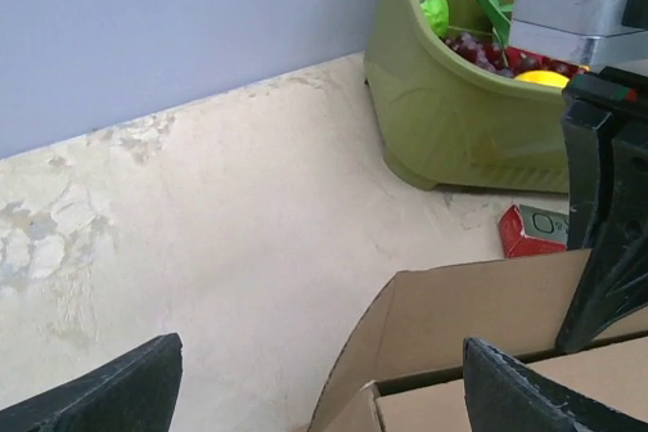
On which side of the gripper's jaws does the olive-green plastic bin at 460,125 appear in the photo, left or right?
Right
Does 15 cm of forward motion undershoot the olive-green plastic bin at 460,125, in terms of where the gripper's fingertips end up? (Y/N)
Y
